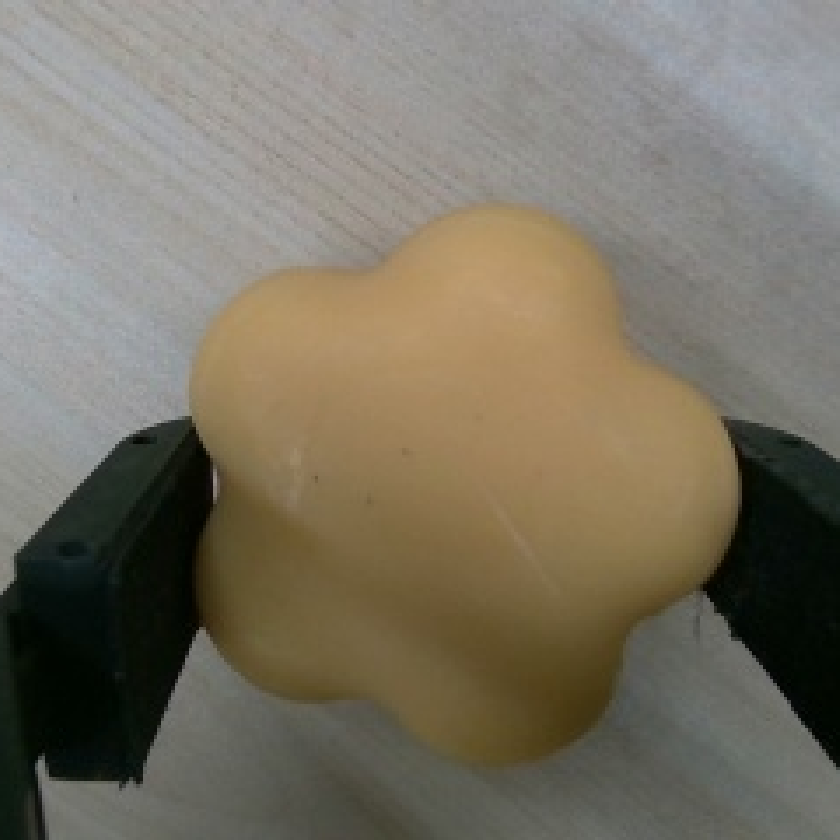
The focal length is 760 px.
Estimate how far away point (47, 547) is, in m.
0.07
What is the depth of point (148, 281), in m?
0.12
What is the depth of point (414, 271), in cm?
7.4
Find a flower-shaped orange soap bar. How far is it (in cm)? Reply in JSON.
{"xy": [477, 470], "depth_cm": 7.0}
